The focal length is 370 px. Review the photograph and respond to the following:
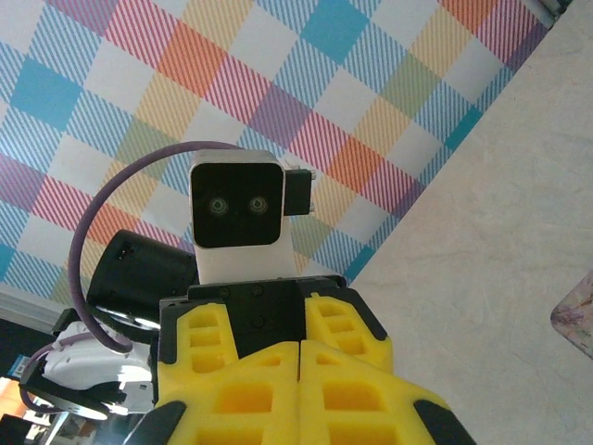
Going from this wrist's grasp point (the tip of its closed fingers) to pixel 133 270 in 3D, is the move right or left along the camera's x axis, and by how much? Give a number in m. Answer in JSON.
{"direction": "left", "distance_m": 0.101}

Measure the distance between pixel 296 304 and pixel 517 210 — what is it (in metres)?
0.44

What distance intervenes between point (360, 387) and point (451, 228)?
0.56 m

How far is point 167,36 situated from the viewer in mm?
582

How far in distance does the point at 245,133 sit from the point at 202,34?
17.1cm

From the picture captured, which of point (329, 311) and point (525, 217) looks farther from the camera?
point (525, 217)

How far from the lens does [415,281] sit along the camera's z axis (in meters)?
0.59

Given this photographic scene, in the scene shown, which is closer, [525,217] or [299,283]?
[299,283]

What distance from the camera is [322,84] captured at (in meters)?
0.65

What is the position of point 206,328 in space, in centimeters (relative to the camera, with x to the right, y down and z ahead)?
(-3.2, 3.8, 13.3)

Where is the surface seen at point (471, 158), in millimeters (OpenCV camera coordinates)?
(302, -111, 611)

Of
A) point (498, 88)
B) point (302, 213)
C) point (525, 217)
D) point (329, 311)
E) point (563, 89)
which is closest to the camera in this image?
point (329, 311)

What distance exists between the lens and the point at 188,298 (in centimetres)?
16.2

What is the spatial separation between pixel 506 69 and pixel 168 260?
0.72 metres

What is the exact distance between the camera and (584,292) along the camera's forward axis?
292mm

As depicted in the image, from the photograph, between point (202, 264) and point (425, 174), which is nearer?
point (202, 264)

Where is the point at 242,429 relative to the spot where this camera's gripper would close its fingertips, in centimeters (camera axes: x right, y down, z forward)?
(-0.9, -0.2, -3.5)

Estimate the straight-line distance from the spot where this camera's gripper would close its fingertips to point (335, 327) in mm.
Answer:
51

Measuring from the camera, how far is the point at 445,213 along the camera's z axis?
60.5 centimetres

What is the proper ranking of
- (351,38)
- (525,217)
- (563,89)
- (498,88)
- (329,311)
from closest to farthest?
(329,311) → (525,217) → (563,89) → (351,38) → (498,88)

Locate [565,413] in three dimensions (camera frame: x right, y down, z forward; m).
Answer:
(0.256, 0.178, 0.339)

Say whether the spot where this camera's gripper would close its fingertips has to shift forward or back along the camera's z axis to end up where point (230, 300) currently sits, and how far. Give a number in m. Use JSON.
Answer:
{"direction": "forward", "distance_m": 0.072}

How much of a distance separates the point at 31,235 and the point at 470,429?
783 millimetres

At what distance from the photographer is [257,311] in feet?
0.55

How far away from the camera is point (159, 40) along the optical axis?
583mm

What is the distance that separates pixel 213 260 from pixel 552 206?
45.4 centimetres

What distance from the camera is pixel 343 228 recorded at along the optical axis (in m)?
0.77
